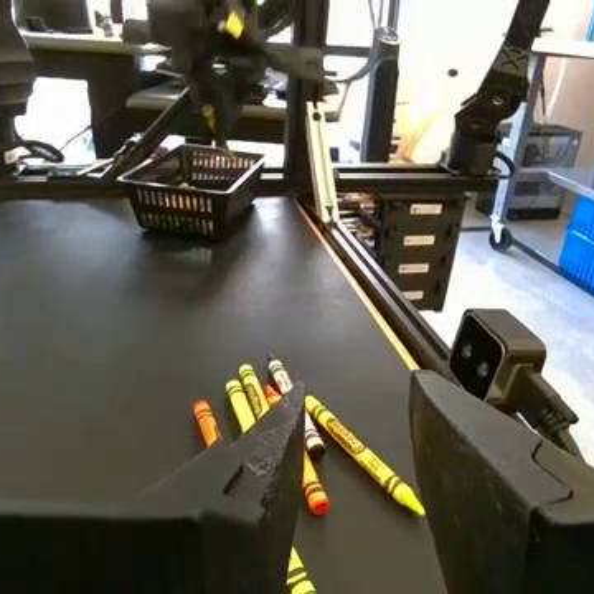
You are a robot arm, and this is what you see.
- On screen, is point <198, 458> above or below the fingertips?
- below
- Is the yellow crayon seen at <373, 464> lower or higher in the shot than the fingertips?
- lower
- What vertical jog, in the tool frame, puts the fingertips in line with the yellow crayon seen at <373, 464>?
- 10.8 cm down
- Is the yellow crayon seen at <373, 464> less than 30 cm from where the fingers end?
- yes
